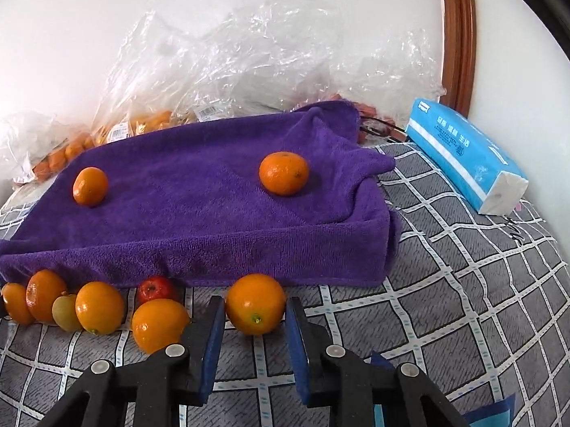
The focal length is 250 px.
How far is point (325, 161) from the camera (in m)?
0.218
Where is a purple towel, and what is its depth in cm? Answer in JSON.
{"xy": [186, 210], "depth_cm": 20.6}
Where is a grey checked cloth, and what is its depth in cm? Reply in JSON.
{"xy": [454, 325], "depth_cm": 10.3}
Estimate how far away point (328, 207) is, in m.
0.188
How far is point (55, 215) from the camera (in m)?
0.208
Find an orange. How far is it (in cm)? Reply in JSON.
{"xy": [256, 300], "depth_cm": 11.5}
